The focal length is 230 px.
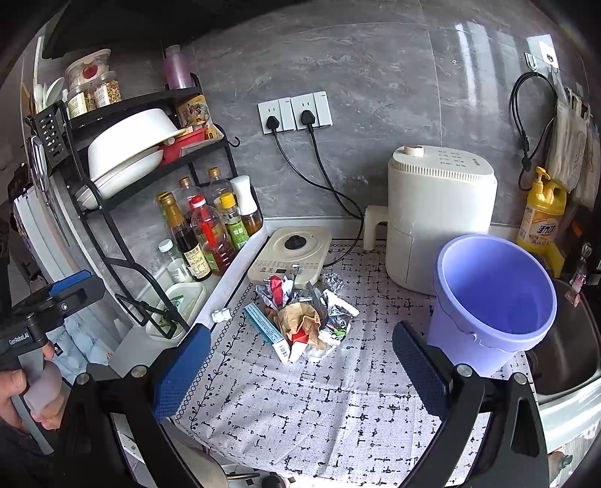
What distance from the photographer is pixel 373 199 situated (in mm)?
566

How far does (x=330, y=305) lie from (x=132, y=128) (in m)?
0.456

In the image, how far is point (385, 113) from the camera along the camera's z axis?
16.59 inches

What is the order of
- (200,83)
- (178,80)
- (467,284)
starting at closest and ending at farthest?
(467,284), (178,80), (200,83)

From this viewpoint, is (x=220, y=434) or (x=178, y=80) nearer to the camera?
(x=220, y=434)

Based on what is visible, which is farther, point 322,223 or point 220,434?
point 322,223

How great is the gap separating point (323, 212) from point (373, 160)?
20.4 cm

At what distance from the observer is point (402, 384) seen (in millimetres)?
292

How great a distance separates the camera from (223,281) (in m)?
0.525

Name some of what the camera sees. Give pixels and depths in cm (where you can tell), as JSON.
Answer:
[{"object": "sink", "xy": [564, 356]}, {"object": "patterned cloth", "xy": [338, 413], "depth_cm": 27.8}, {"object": "cream appliance", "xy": [291, 255], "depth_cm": 56.4}, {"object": "purple bucket", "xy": [492, 296], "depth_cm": 29.3}, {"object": "white air fryer", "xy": [437, 222], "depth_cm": 31.6}, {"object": "bottle rack", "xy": [114, 234], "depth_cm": 28.7}]

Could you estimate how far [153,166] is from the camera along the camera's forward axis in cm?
33.9

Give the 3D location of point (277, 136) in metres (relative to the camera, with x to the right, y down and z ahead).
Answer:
(-0.060, -0.309, 0.529)

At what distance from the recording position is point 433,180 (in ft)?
0.929

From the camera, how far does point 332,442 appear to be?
0.795ft

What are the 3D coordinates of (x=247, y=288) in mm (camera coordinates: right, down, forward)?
(-126, 75, 539)

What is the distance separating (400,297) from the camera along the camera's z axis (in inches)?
16.99

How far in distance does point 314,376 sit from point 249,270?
0.302 meters

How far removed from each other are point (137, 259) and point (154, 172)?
270 millimetres
